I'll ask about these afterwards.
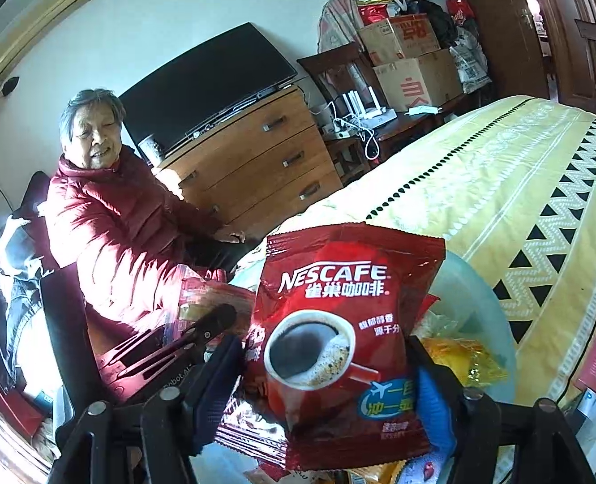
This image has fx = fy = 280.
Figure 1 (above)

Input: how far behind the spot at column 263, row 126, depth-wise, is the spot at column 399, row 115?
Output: The camera's distance to the spot at column 399, row 115 is greater than its distance to the spot at column 263, row 126 by 30.2 centimetres.
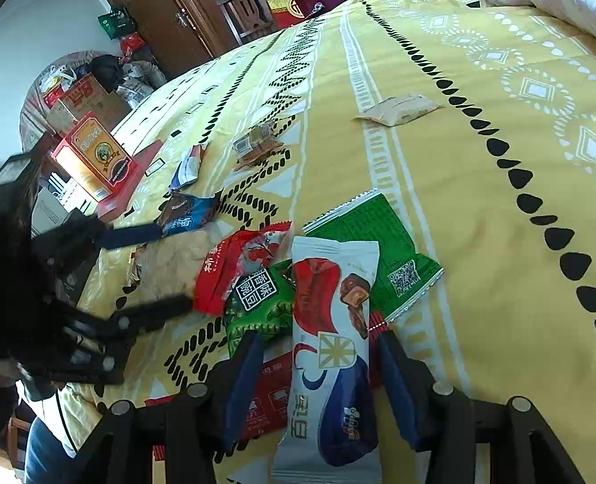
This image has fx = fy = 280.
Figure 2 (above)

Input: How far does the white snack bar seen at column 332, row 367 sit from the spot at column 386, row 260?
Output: The real-world distance between the spot at column 386, row 260 and the white snack bar seen at column 332, row 367 is approximately 5.8 centimetres.
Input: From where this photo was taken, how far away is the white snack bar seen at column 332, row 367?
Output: The distance from the camera to the white snack bar seen at column 332, row 367 is 8.9 centimetres.
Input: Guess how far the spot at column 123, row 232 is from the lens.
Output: The spot at column 123, row 232 appears at a camera distance of 17.9 centimetres.
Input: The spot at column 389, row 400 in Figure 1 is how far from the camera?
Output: From the lens, the spot at column 389, row 400 in Figure 1 is about 8.0 centimetres away.
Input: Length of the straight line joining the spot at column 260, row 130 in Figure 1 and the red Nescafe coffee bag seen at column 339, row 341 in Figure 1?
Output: Measured in 3D, the distance from the spot at column 260, row 130 in Figure 1 to the red Nescafe coffee bag seen at column 339, row 341 in Figure 1 is 113.0 centimetres.
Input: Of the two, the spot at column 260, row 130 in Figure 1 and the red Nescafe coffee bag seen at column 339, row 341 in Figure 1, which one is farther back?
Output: Depth comparison of the spot at column 260, row 130 in Figure 1 and the red Nescafe coffee bag seen at column 339, row 341 in Figure 1: the farther is the spot at column 260, row 130 in Figure 1.
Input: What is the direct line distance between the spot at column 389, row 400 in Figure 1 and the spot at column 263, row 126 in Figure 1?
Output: As the crow flies, the spot at column 389, row 400 in Figure 1 to the spot at column 263, row 126 in Figure 1 is 115.3 centimetres.
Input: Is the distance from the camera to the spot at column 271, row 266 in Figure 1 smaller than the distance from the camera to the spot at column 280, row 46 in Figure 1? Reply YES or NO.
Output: YES
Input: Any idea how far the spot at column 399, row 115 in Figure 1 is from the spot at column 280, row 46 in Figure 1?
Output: A string stretched from the spot at column 399, row 115 in Figure 1 to the spot at column 280, row 46 in Figure 1 would measure 79.6 centimetres.
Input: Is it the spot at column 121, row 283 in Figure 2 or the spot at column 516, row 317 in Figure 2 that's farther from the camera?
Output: Of the spot at column 121, row 283 in Figure 2 and the spot at column 516, row 317 in Figure 2, the one sitting further away is the spot at column 121, row 283 in Figure 2.
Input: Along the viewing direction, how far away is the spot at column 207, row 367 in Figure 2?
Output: The distance between the lens and the spot at column 207, row 367 in Figure 2 is 12.8 centimetres.
